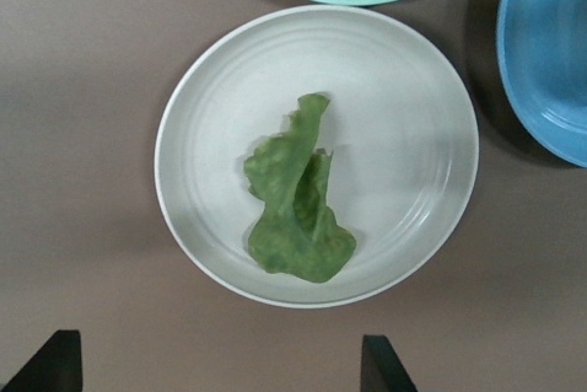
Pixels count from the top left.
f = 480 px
[request] Before grasping, in my camera's picture, do I need to go up or down to point straight at the lettuce at (296, 208)?
[reply] Up.
[request] How far forward is the lettuce at (296, 208), measured from the fingertips along where the gripper points?
[reply] 13.1 cm.
[request] Determine whether the lettuce at (296, 208) is positioned to the right of the gripper in the frame. True or false?
[reply] True.
